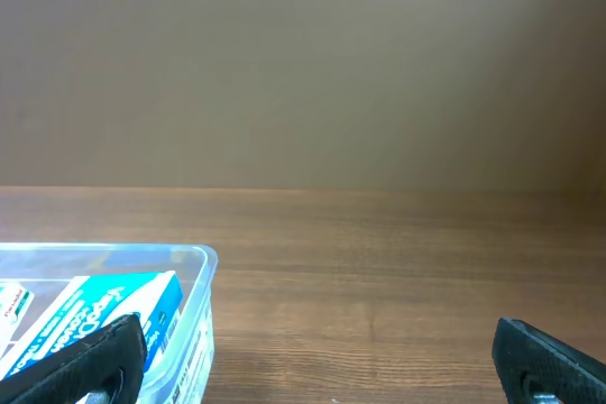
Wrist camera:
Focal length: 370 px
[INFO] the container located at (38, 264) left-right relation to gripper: Left.
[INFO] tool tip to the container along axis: 17.1 centimetres.
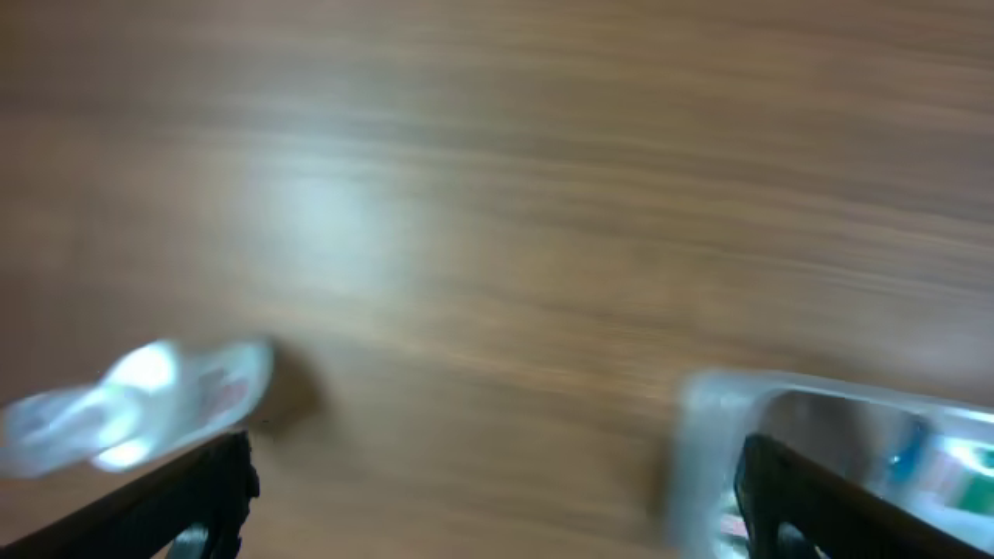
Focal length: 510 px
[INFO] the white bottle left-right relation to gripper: Left.
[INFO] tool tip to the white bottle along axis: 11.6 centimetres.
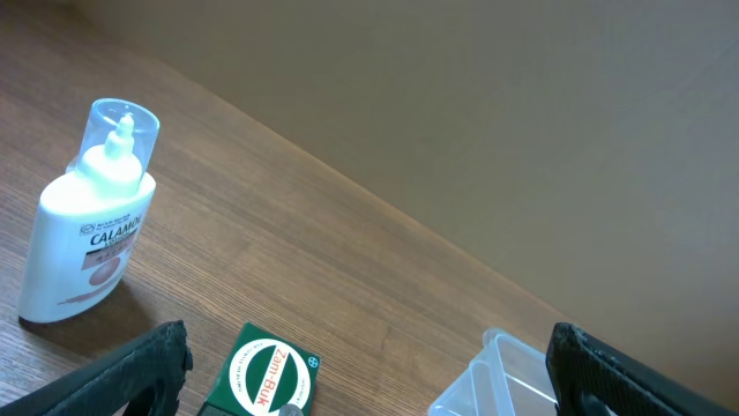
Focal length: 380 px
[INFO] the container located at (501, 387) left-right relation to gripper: Right.
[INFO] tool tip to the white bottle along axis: 9.7 centimetres.
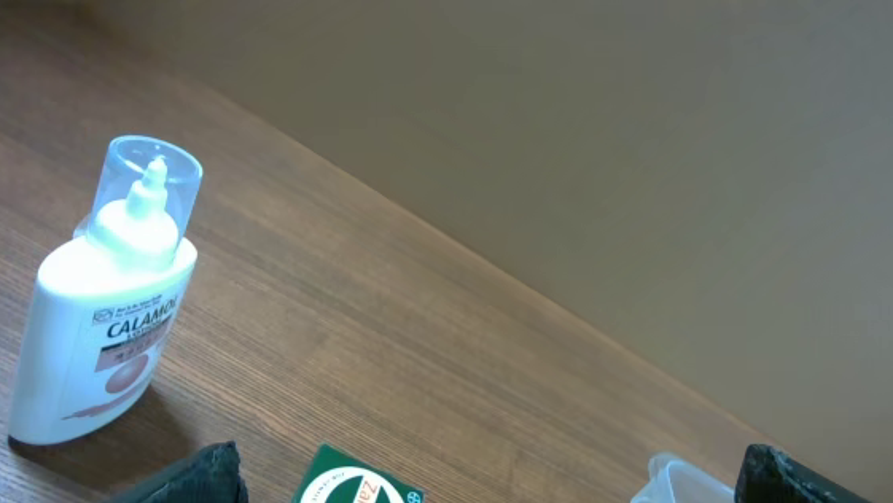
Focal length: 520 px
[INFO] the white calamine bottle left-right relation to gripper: Left.
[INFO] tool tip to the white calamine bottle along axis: 9.7 centimetres.
